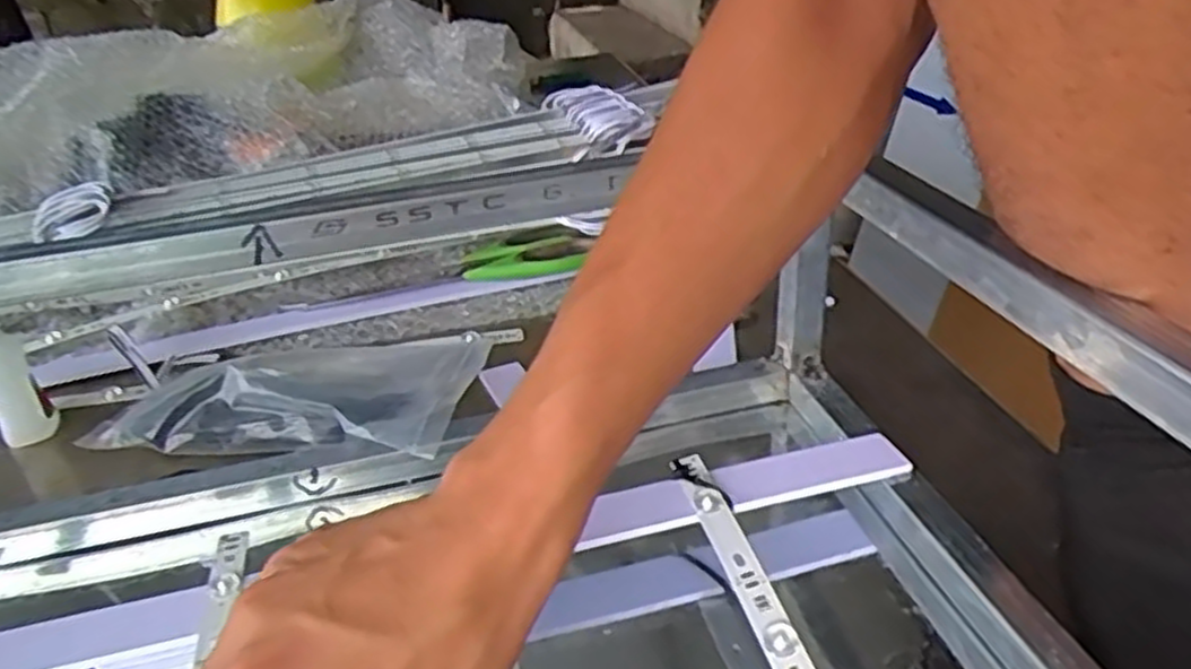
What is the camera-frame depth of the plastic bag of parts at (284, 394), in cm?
51.7
